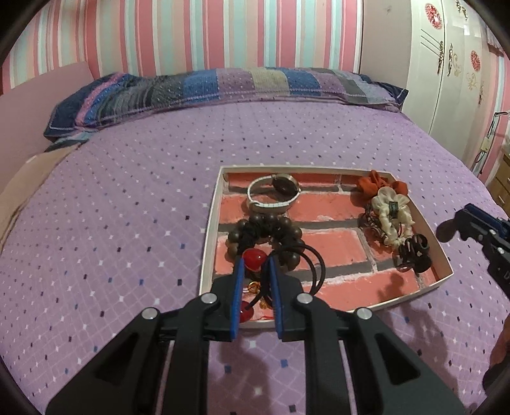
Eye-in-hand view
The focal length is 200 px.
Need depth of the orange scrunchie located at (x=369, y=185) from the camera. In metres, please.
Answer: The camera is 0.29 m from the orange scrunchie located at (x=369, y=185).
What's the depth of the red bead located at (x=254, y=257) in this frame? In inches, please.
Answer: Depth: 5 in.
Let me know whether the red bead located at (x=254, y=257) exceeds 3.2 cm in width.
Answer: no
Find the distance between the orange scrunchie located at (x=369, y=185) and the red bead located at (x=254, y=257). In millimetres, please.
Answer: I'd say 258 mm.
